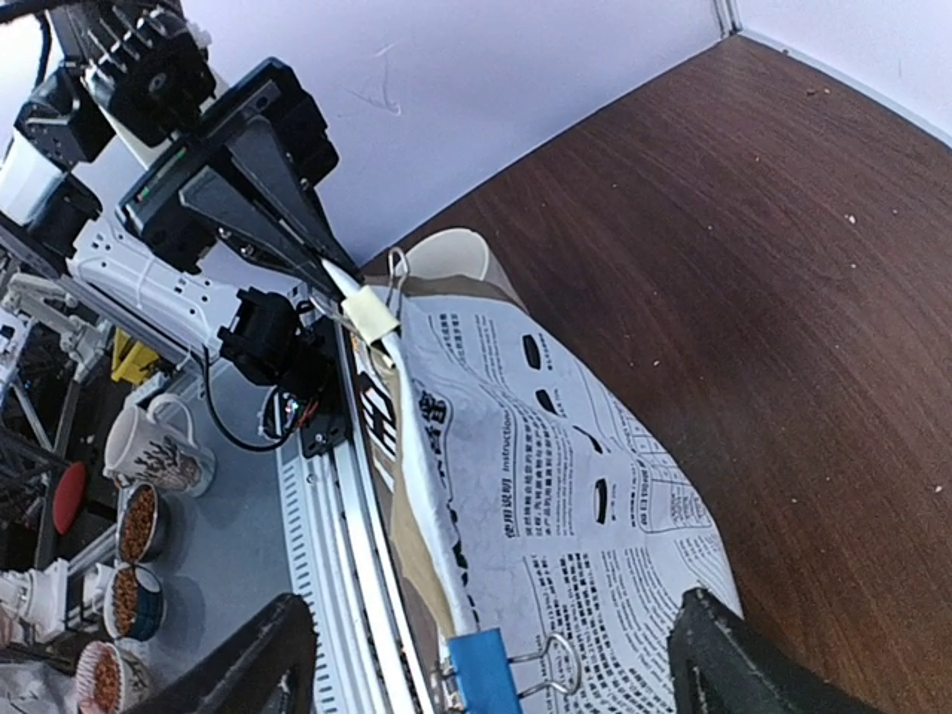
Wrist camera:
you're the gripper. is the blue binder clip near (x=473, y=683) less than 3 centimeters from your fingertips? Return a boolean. true
